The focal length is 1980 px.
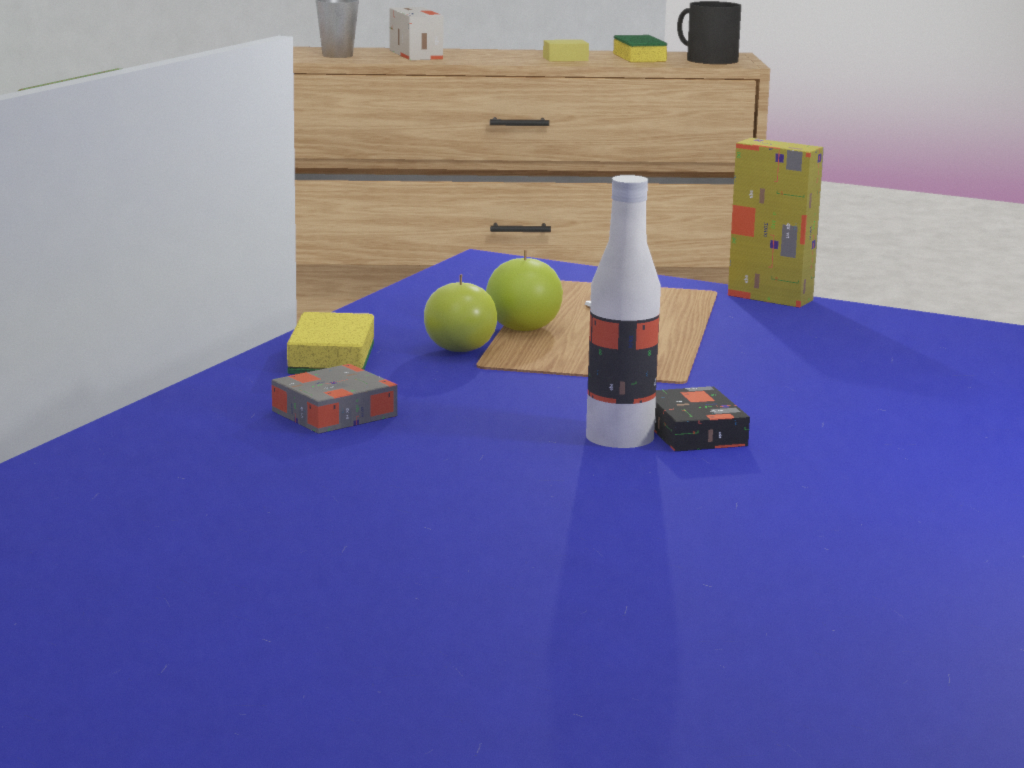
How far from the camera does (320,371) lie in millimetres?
1810

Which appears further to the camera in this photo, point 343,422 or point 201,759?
point 343,422

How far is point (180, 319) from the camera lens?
230.9cm

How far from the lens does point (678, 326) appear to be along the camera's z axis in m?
2.078

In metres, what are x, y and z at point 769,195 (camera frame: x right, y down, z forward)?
(0.280, -0.205, 2.152)

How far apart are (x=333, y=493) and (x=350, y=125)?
1.901 m

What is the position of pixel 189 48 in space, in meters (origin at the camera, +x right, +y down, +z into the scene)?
(-0.958, -0.997, 5.889)

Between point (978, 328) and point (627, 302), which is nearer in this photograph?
point (627, 302)

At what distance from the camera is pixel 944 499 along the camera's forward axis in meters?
1.617

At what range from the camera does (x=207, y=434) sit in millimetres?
1732

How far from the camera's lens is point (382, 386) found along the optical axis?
1771 millimetres

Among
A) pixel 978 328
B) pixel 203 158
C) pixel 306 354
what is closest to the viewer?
pixel 306 354

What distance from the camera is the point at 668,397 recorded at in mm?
1767

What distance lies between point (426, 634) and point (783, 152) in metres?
0.952

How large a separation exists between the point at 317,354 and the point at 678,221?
1.604 metres

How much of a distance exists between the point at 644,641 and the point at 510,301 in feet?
2.361

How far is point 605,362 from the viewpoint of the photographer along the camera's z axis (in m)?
1.702
